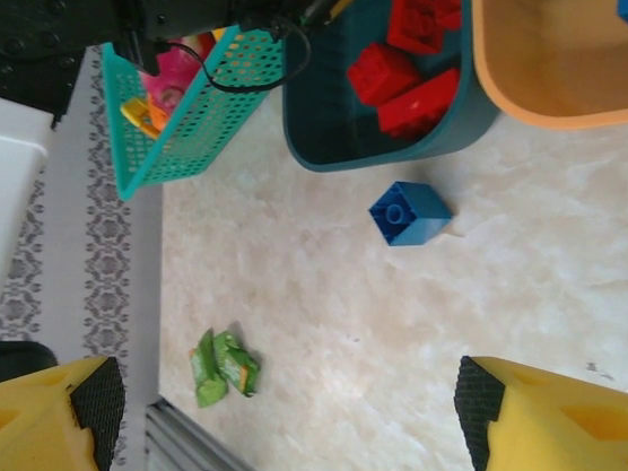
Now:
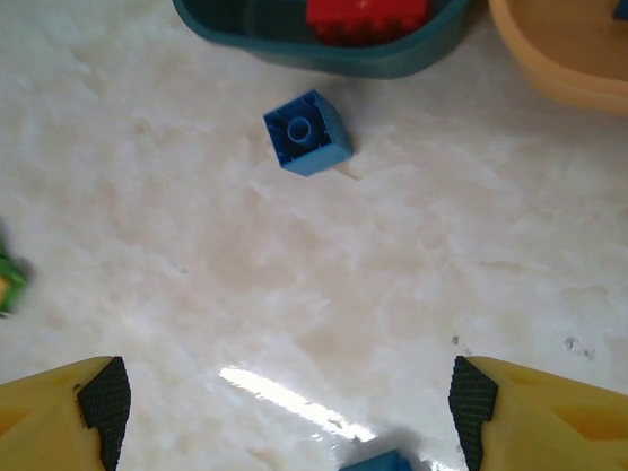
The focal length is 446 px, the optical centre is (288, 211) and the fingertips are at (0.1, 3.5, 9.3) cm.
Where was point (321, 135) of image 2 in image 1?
[409, 214]
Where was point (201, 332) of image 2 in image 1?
[380, 389]
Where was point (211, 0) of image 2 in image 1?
[320, 139]
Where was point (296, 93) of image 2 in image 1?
[387, 186]
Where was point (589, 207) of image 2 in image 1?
out of view
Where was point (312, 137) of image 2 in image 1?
[404, 216]
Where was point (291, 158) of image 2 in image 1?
[394, 237]
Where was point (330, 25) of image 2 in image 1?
[399, 128]
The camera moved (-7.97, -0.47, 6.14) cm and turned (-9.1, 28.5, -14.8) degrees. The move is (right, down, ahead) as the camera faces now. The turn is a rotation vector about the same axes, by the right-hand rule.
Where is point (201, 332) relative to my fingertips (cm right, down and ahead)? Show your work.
Match in image 1: (380, 389)
Lens distortion: small
With the camera's turn undone = (380, 389) rotated by (9.1, -28.5, 14.8) degrees = (116, 305)
Shift in x = 116 − 201 = -85 px
Pixels from centre = 116 − 288 = -172 px
Depth = (focal length × move right − pixels from centre × move ahead) / shift = (446 × (-7.97) − (-172) × 6.14) / (-85) = (-3554.62 − (-1056.08)) / (-85) = -2498.54 / (-85) = 29.4 cm
Right of the camera = (x − centre x) × depth / focal length = (201 − 288) × 29.4 / 446 = -5.7 cm
Down from the camera = (y − centre y) × depth / focal length = (332 − 211) × 29.4 / 446 = 8.0 cm
Offset = (right, down, depth) − fingertips = (-5.7, 8.0, 29.4) − (0.1, 3.5, 9.3) = (-5.8, 4.5, 20.1) cm
Between the fingers? no
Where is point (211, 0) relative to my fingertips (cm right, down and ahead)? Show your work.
Match in image 1: (320, 139)
Lens distortion: small
With the camera's turn undone = (320, 139) rotated by (9.1, -28.5, 14.8) degrees = (116, 34)
Shift in x = 116 − 211 = -95 px
Pixels from centre = 116 − 288 = -172 px
Depth = (focal length × move right − pixels from centre × move ahead) / shift = (446 × (-7.97) − (-172) × 6.14) / (-95) = (-3554.62 − (-1056.08)) / (-95) = -2498.54 / (-95) = 26.3 cm
Right of the camera = (x − centre x) × depth / focal length = (211 − 288) × 26.3 / 446 = -4.5 cm
Down from the camera = (y − centre y) × depth / focal length = (0 − 211) × 26.3 / 446 = -12.4 cm
Offset = (right, down, depth) − fingertips = (-4.5, -12.4, 26.3) − (0.1, 3.5, 9.3) = (-4.6, -15.9, 17.0) cm
Between the fingers? no
